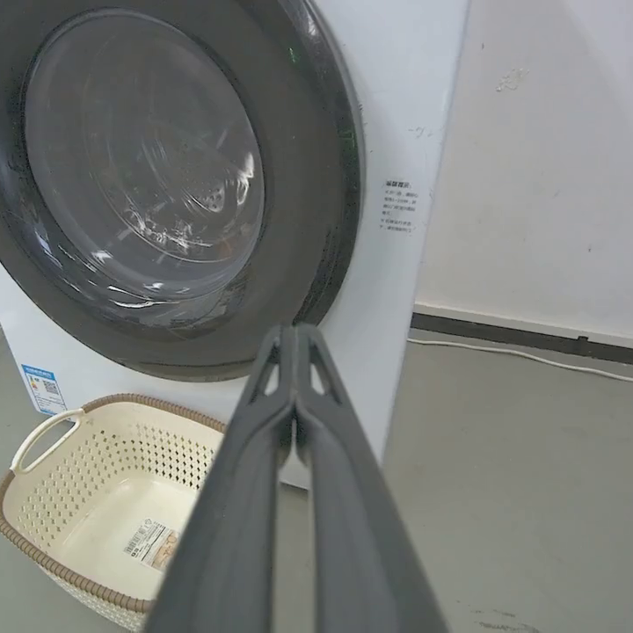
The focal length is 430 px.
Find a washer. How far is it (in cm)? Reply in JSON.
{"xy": [190, 143], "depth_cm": 45.7}
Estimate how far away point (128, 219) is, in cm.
53.6
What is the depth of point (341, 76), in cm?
32.2
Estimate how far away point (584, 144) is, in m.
0.764
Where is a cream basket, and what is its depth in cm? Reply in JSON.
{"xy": [92, 504], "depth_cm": 63.8}
